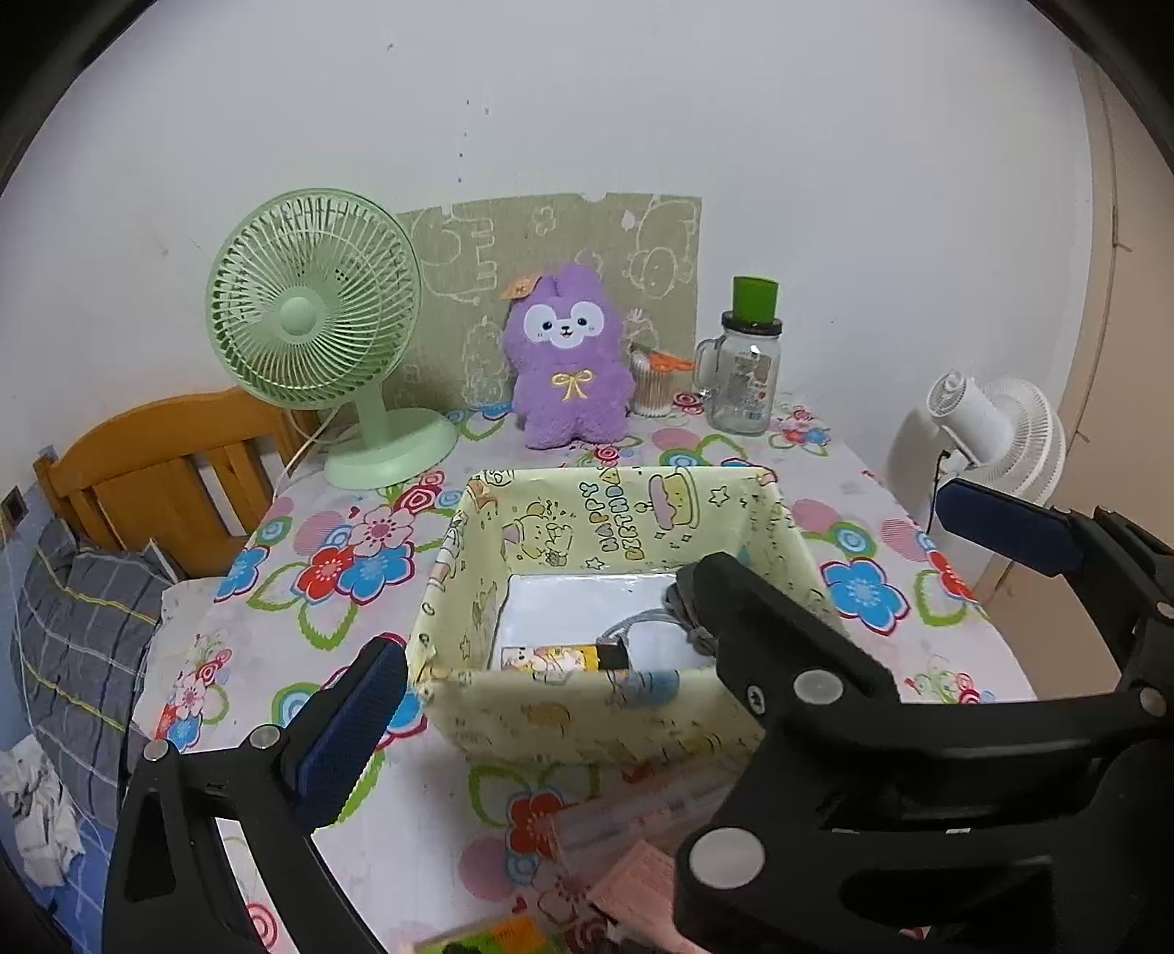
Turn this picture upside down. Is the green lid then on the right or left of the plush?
Left.

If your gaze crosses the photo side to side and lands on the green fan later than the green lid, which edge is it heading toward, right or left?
Left.

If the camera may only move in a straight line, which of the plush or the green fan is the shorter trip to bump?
The green fan.

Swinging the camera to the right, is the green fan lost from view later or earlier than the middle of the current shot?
Earlier.

